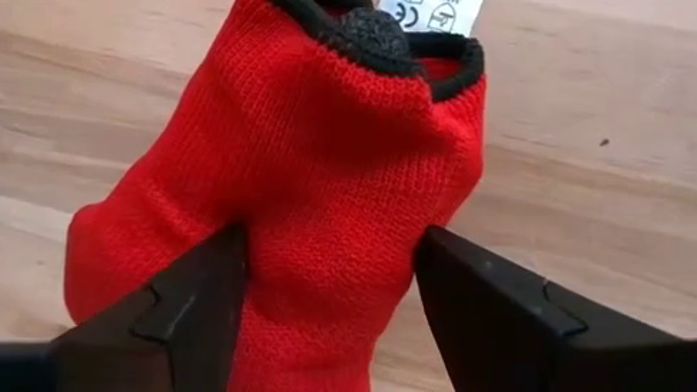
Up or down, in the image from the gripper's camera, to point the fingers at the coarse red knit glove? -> Up.
